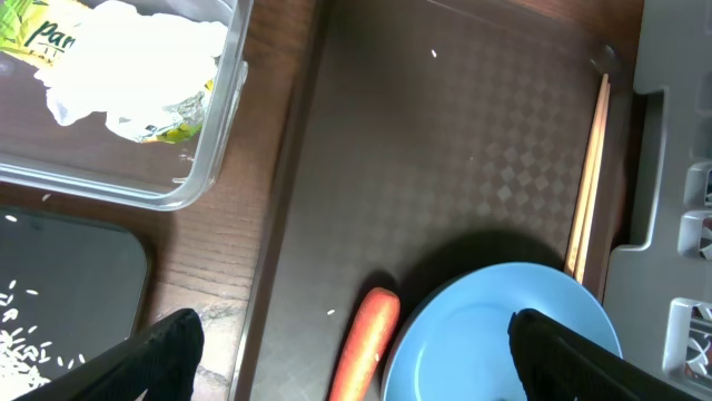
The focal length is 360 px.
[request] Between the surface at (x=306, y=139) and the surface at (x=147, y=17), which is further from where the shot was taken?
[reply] the surface at (x=306, y=139)
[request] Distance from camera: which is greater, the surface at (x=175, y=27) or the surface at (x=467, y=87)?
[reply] the surface at (x=467, y=87)
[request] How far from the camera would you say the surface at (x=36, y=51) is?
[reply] 21.9 cm
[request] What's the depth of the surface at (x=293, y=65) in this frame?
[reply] 28.1 cm
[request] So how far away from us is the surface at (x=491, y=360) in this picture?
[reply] 30.8 cm
